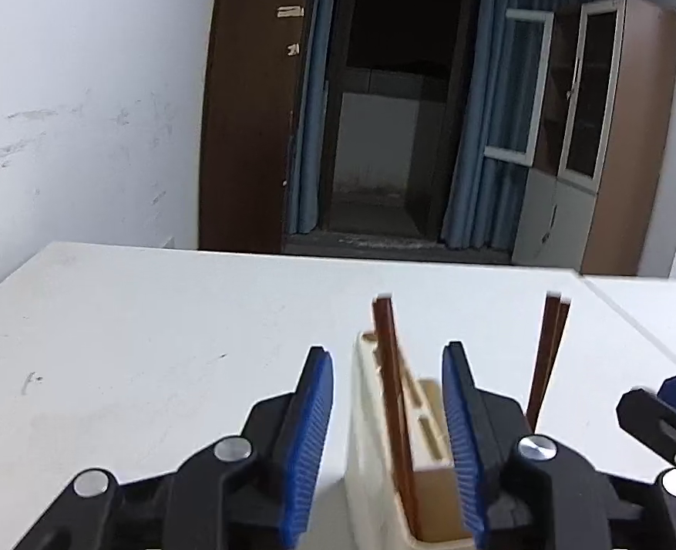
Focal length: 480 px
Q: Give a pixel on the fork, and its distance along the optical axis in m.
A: Not in this picture
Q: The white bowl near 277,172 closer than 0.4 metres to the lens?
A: Not in frame
